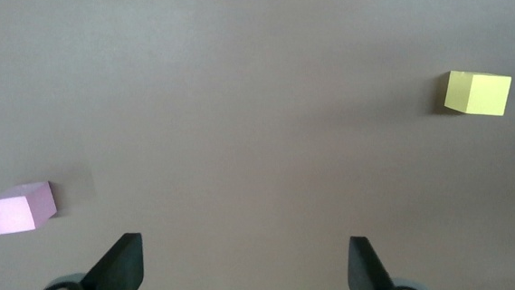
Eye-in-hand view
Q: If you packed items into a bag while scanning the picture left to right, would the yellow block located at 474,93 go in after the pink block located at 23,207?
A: Yes
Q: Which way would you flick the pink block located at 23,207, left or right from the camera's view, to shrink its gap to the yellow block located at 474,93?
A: Right
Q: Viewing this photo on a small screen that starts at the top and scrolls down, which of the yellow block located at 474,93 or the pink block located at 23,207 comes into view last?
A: The pink block
